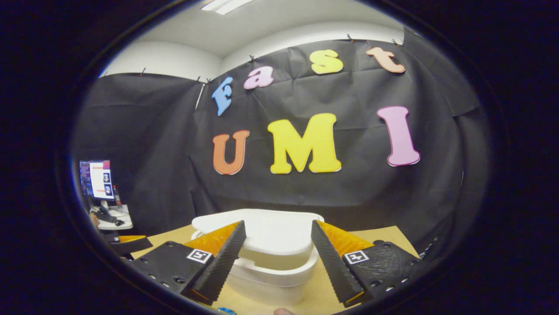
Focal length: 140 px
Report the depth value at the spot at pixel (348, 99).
Roughly 543 millimeters from the viewpoint.
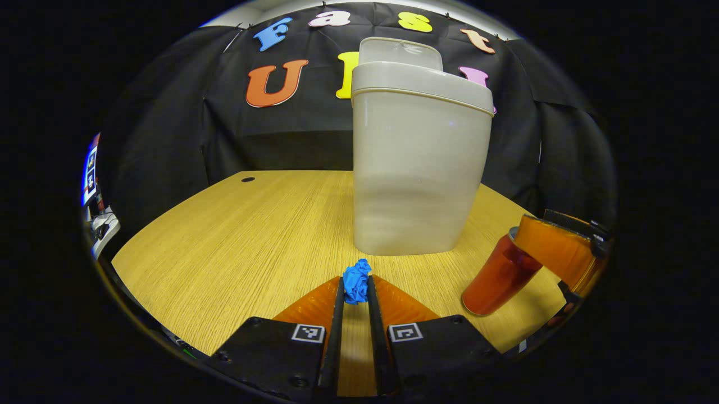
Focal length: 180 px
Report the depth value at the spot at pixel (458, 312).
Roughly 150 millimeters from the viewpoint.
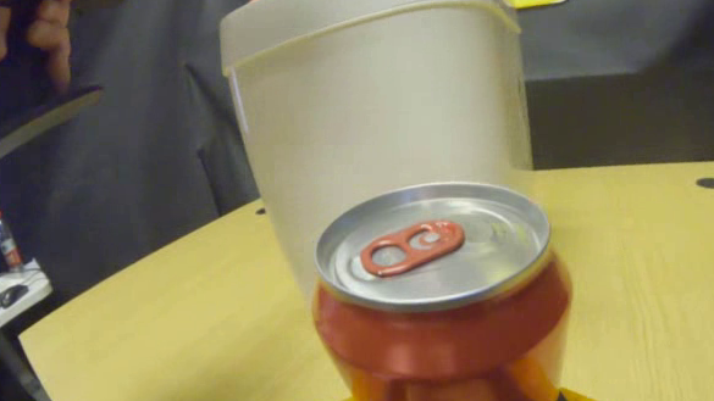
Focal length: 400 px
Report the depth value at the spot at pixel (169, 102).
Roughly 1083 millimeters from the viewpoint.
